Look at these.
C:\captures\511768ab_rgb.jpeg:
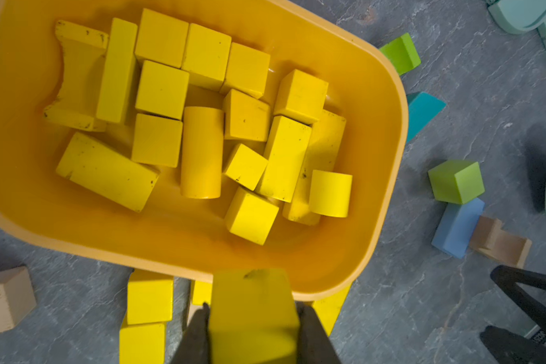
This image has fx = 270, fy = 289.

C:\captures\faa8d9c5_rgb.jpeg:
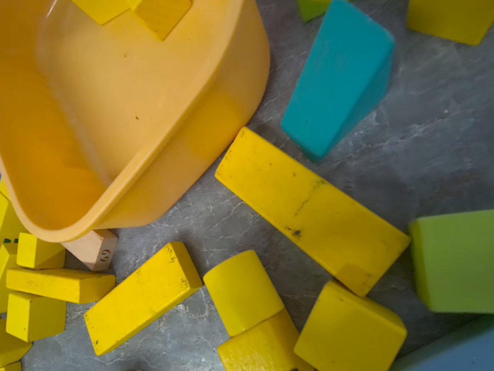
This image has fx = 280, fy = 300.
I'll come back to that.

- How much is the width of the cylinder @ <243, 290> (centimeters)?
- 2.9 cm
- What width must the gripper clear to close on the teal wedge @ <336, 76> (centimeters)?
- 3.6 cm
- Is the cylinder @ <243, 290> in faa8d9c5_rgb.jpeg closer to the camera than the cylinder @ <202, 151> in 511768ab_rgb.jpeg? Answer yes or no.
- Yes
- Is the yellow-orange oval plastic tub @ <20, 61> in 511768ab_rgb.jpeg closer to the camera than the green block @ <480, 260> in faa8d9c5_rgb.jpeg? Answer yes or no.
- No
